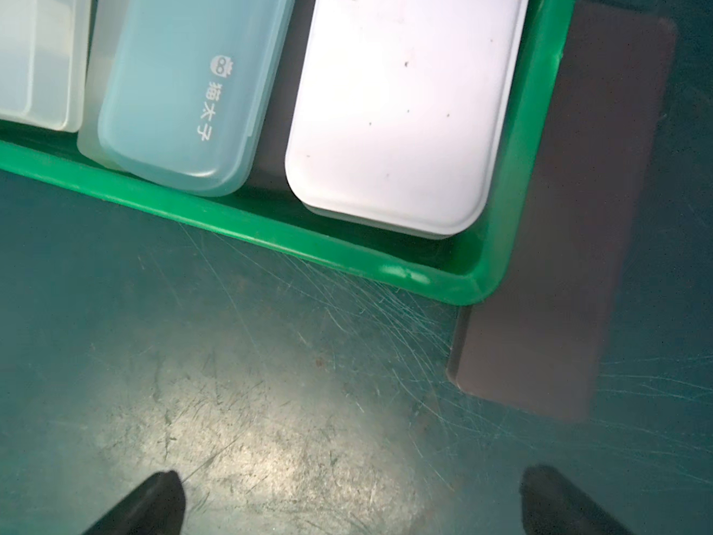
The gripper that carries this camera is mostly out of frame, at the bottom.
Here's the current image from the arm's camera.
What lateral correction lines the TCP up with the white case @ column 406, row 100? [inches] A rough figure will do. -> Right by 1in.
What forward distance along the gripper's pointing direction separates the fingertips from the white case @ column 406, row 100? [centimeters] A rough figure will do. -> 11cm.
